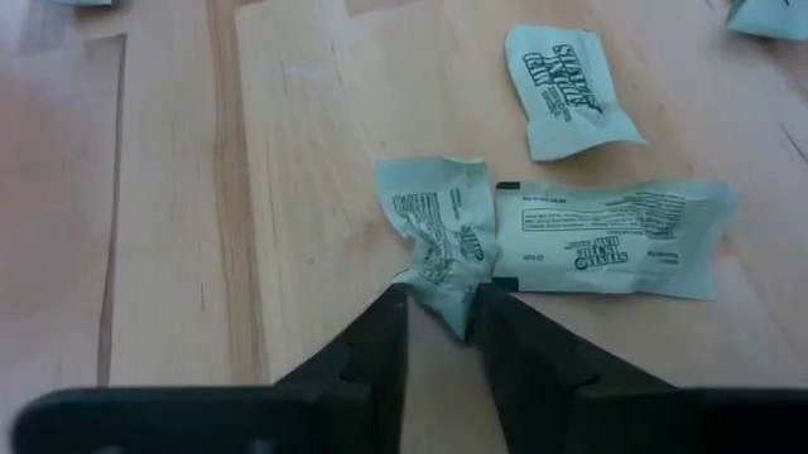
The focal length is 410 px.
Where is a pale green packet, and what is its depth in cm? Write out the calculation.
Position in the image: (619, 240)
Edges: (497, 233), (717, 240)
Size in the image = √((717 − 497)² + (240 − 233)²) = 220 px
True size ≈ 6.0 cm
Distance = focal length × true size ÷ size in the image = 410 × 6.0 ÷ 220 = 11.2 cm
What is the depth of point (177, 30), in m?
0.159
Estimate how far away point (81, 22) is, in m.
0.165
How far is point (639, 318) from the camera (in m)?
0.106
